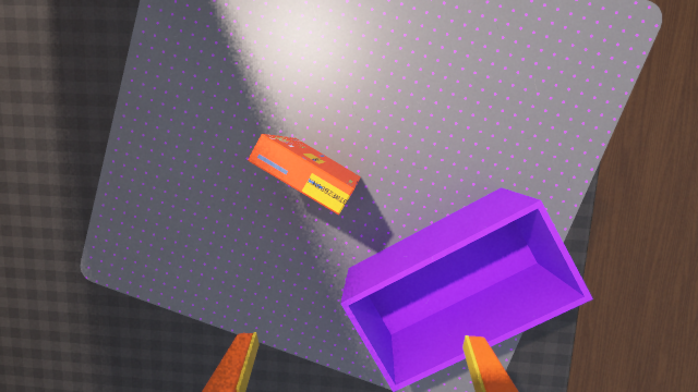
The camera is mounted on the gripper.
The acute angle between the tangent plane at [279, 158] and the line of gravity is 90°.
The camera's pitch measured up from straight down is 9°.
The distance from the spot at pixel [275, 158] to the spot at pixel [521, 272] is 18.6 cm.
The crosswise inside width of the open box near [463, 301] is 5.5 cm.
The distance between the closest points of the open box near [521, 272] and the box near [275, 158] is 4.7 cm.
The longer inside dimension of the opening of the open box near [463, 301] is 11.6 cm.
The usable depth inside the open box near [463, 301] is 5.7 cm.
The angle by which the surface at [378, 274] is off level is 90°.
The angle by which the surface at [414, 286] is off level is 0°.
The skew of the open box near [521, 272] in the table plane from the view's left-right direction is 30°.
